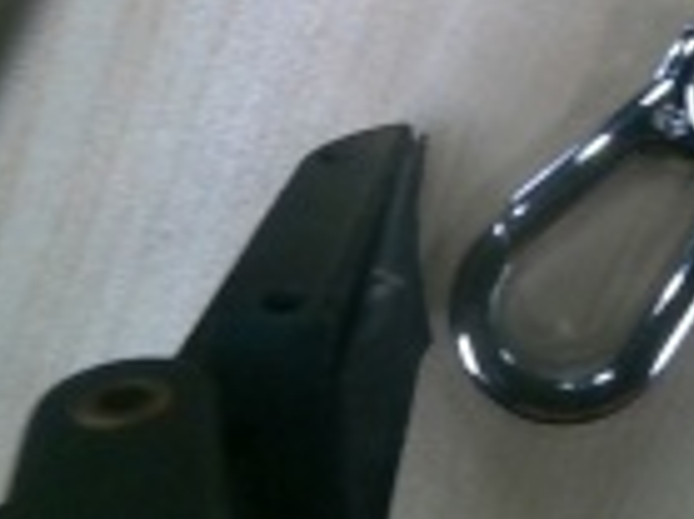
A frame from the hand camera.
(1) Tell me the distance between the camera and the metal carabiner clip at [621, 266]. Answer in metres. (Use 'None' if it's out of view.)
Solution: Maybe 0.112 m.
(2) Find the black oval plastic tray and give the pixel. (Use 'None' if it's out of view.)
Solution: None
